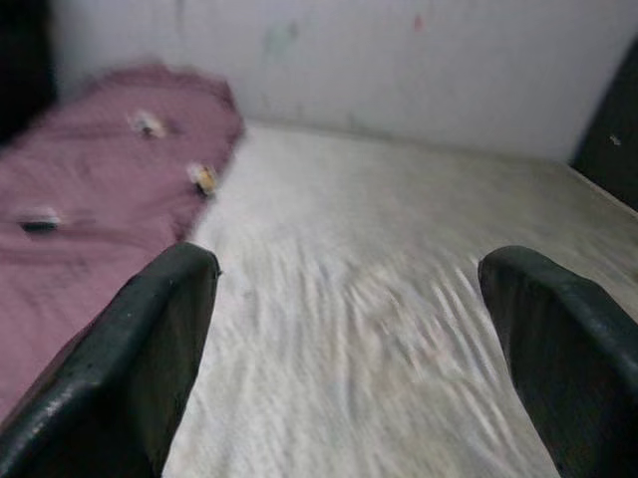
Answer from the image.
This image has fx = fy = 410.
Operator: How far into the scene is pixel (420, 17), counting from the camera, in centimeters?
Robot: Somewhere near 124.0 cm.
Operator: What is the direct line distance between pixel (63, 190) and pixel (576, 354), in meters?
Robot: My estimate is 0.910 m.
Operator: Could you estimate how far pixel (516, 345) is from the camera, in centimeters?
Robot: Somewhere near 8.9 cm.
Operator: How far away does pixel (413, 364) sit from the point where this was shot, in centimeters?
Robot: Around 57.7 cm.
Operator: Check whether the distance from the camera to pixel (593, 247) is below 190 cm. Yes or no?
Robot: yes
